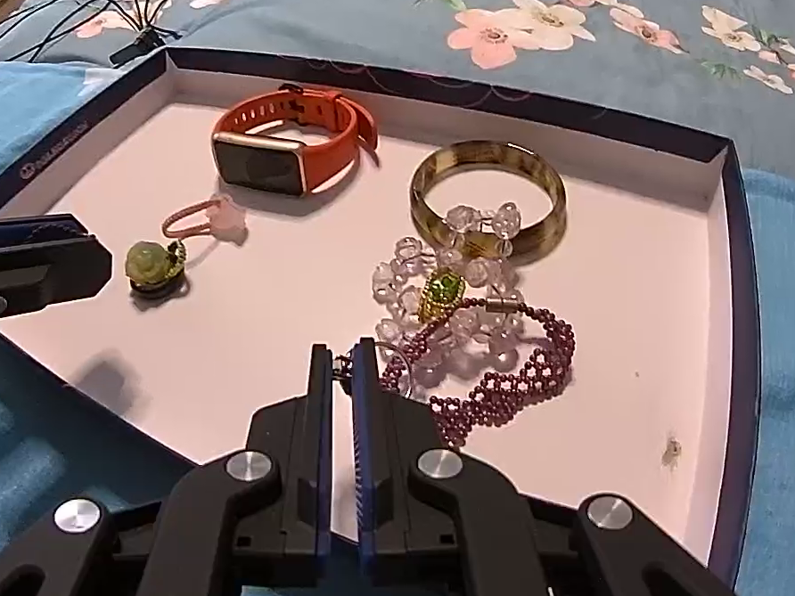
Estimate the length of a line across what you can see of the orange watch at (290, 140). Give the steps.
Physical span ≈ 7.0 cm
Edge pixels: (218, 169), (367, 111)
Span in pixels = √((367 - 218)² + (169 - 111)²) = 160 px
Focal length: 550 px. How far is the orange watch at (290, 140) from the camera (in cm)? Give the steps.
Distance from the camera = focal length · physical span / span in pixels = 550 · 7.0 / 160 = 24.1 cm
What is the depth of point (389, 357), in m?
0.17
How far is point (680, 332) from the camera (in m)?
0.16
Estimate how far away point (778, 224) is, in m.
0.17
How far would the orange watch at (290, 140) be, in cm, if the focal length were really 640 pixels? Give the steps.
Distance from the camera = focal length · physical span / span in pixels = 640 · 7.0 / 160 = 28.0 cm
